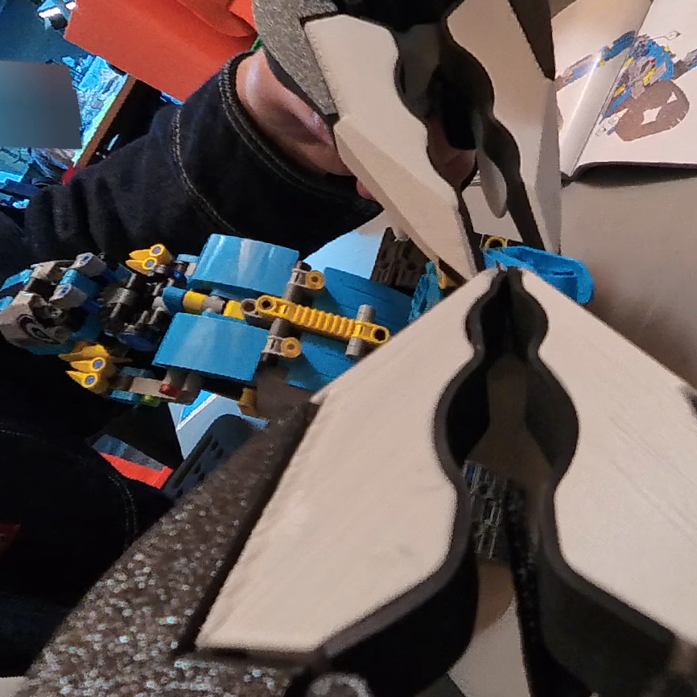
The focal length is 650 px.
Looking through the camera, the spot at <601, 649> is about 0.066 m away.
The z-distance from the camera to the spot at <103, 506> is 0.470 m.
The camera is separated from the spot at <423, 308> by 0.244 m.
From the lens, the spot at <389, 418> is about 0.094 m away.
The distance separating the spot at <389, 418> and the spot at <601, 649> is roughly 0.041 m.
